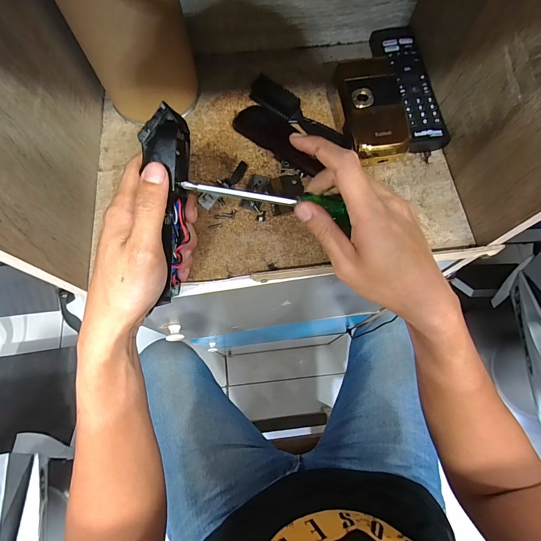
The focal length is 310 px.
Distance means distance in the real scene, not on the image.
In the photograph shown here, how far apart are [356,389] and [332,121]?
46.1 centimetres

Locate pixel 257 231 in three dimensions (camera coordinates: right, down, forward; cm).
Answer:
(-1.4, -3.9, 31.8)

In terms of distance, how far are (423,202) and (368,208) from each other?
0.132 meters

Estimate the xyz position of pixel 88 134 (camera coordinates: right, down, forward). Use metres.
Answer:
(-0.191, -0.143, 0.330)

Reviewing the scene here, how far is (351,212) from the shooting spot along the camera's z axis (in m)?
0.235

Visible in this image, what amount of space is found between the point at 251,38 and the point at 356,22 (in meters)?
0.127

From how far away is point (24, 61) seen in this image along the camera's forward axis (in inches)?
9.49

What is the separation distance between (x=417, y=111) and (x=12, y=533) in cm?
93.2

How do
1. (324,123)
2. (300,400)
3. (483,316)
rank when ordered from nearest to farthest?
(324,123) < (483,316) < (300,400)

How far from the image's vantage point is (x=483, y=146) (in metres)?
0.285

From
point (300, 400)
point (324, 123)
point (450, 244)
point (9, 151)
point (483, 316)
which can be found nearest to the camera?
point (9, 151)

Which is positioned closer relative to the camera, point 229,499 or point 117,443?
point 117,443

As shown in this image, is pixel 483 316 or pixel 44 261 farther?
pixel 483 316

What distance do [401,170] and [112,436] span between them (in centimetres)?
38.0

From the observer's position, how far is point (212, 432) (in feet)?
1.768

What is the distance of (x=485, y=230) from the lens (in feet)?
0.959

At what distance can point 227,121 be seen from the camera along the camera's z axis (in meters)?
0.364

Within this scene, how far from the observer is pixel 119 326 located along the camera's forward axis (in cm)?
24.1

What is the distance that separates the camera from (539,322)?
2.299 ft

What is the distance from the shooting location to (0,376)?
0.984m

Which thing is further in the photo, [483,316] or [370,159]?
[483,316]

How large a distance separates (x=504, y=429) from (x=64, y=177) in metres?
0.474

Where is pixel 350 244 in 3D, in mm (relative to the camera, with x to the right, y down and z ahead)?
(65, -21, 259)
